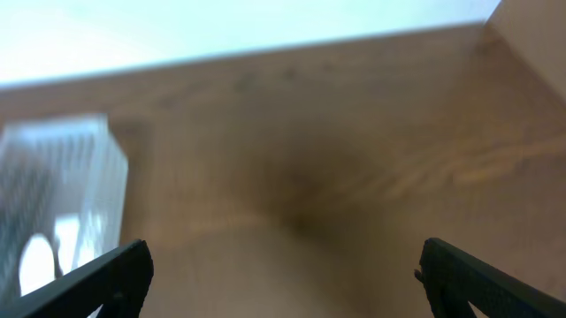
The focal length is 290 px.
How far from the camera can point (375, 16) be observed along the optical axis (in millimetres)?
554

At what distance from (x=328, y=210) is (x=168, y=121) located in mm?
295

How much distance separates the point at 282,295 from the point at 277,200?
0.392 feet

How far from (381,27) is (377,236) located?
1.410 feet

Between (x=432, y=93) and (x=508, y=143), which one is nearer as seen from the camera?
(x=508, y=143)

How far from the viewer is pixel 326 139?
453mm

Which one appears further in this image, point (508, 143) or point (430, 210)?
point (508, 143)

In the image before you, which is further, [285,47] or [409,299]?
[285,47]

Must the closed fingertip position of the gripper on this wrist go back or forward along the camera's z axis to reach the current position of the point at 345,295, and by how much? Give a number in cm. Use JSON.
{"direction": "forward", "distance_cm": 23.7}

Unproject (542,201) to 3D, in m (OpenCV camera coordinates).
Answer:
(0.362, 0.061, 0.393)

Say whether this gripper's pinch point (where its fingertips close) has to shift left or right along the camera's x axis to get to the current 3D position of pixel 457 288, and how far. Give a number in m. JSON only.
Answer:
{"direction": "right", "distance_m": 0.048}

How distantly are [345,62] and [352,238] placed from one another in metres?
0.342

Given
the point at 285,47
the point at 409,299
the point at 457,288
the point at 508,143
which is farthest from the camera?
the point at 285,47

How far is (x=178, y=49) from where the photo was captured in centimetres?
52.2

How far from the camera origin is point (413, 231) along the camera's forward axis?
37.2 centimetres

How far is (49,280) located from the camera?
33.7 centimetres

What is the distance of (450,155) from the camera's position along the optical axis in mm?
434

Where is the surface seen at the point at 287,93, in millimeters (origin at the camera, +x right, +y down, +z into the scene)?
(13, -114, 507)

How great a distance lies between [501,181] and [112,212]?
1.727ft

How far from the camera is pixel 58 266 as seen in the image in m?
0.345

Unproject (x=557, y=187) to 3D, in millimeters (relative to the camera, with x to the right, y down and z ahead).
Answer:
(394, 43, 405)

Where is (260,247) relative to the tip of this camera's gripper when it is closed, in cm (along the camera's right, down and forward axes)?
(-2.5, 7.9, 26.8)

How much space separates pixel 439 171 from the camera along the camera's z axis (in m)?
0.420

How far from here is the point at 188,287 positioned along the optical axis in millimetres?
338

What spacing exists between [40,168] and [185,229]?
0.688 ft

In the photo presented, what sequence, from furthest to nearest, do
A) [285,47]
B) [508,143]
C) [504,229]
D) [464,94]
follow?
[285,47] → [464,94] → [508,143] → [504,229]

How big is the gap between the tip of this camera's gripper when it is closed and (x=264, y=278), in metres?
0.272
